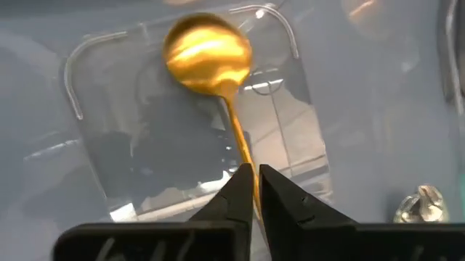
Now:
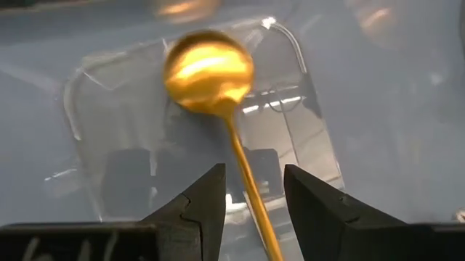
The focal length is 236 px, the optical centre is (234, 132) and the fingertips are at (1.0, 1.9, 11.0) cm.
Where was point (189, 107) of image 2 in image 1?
[191, 87]
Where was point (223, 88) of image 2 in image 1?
[222, 70]
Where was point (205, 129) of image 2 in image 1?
[198, 107]
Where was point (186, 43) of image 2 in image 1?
[184, 25]
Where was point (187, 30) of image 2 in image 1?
[185, 12]
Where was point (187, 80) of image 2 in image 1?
[188, 61]
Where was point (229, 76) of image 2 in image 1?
[227, 59]
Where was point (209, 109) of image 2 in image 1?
[210, 89]
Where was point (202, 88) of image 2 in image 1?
[202, 70]
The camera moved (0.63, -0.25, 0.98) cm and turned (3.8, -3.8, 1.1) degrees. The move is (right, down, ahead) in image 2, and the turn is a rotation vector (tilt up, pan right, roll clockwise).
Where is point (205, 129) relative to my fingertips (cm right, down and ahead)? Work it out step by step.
In image 1: (198, 107)
Lens distortion: small
Without the rotation = (198, 107) rotated by (-3.8, 3.8, -1.1) degrees = (214, 123)
Disparity in x = 214 - 205 = 9 px, too small to triangulate
Depth by eye: about 13.8 cm
Right of the camera = (x - centre x) * depth / focal length = (205 - 234) * 13.8 / 236 = -1.7 cm
Down from the camera = (y - centre y) * depth / focal length = (129 - 132) * 13.8 / 236 = -0.2 cm
From the fingertips = (right, down, depth) - fingertips = (-1.7, -0.2, 13.8) - (1.0, 1.9, 11.0) = (-2.7, -2.1, 2.8) cm
Between the fingers? no
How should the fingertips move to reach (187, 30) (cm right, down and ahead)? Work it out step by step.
In image 1: (185, 12)
Lens distortion: small
Without the rotation = (185, 12) rotated by (-3.8, 3.8, -1.1) degrees = (200, 33)
Disparity in x = 200 - 187 = 13 px
Pixels from centre = 200 - 234 = -34 px
Depth = (focal length * move right - pixels from centre * move ahead) / disparity = (236 * 0.63 - (-34) * 0.98) / 13 = (148.68 - (-33.32)) / 13 = 182 / 13 = 14.0 cm
Right of the camera = (x - centre x) * depth / focal length = (187 - 234) * 14.0 / 236 = -2.8 cm
Down from the camera = (y - centre y) * depth / focal length = (30 - 132) * 14.0 / 236 = -6.1 cm
From the fingertips = (right, down, depth) - fingertips = (-2.8, -6.1, 14.0) - (1.0, 1.9, 11.0) = (-3.8, -8.0, 3.0) cm
Between the fingers? no
